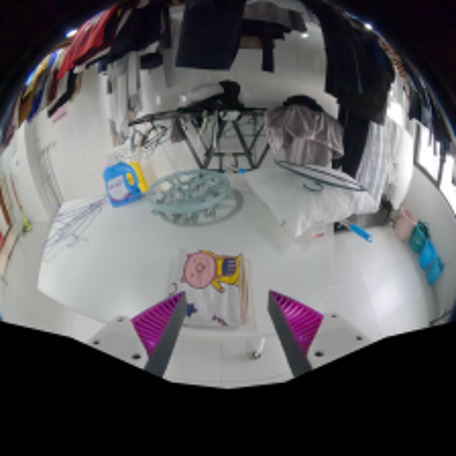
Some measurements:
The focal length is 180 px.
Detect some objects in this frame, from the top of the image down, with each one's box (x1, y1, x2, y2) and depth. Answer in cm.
black garment: [283, 96, 324, 112], 97.9 cm
black garment: [334, 106, 370, 177], 89.4 cm
gray shirt: [265, 106, 344, 167], 94.8 cm
black metal rack: [128, 108, 271, 173], 102.4 cm
blue detergent bottle: [104, 153, 140, 208], 64.5 cm
wire clothes hanger: [275, 159, 366, 193], 50.7 cm
blue handled brush: [340, 220, 373, 242], 57.1 cm

